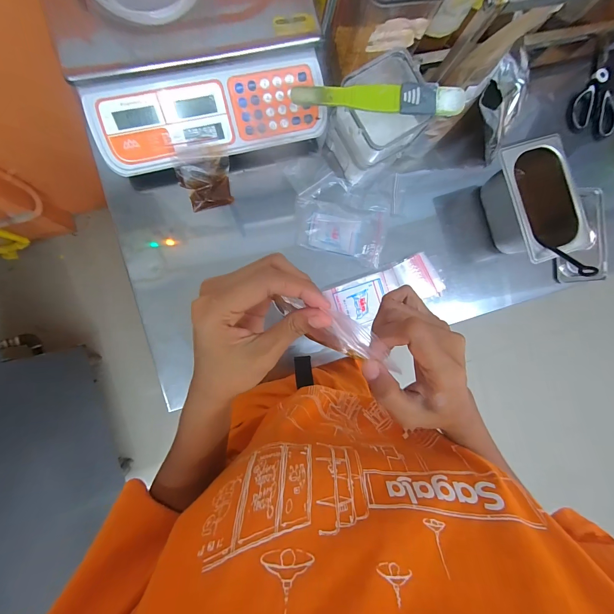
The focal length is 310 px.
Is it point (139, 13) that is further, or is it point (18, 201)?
point (18, 201)

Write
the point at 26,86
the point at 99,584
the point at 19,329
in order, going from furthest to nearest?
the point at 19,329 → the point at 26,86 → the point at 99,584

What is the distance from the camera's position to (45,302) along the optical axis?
1.296 metres

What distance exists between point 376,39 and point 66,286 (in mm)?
1492

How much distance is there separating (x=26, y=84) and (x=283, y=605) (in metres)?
1.340

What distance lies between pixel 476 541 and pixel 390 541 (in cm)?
5.3

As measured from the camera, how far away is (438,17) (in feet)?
1.456

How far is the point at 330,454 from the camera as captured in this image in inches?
9.50

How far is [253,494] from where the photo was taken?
209 millimetres

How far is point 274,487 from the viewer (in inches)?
8.36

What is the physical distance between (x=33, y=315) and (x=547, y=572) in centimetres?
169.5

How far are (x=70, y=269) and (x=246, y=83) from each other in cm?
128.2

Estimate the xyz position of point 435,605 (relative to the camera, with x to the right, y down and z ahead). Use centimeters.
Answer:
(7.0, 16.3, 16.7)

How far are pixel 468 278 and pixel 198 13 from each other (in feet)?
1.988

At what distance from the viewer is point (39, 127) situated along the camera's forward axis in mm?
998

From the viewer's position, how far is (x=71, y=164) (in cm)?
113.1

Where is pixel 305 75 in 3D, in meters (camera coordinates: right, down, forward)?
(-0.003, -0.328, 0.435)

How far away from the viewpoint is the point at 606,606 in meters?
0.166

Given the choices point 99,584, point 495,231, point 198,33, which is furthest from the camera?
point 495,231

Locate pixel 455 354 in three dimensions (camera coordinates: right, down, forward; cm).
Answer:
(9.5, 3.0, 19.6)

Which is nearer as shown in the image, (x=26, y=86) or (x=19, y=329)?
(x=26, y=86)

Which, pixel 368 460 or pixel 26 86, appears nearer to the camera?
pixel 368 460

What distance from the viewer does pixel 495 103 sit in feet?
1.487
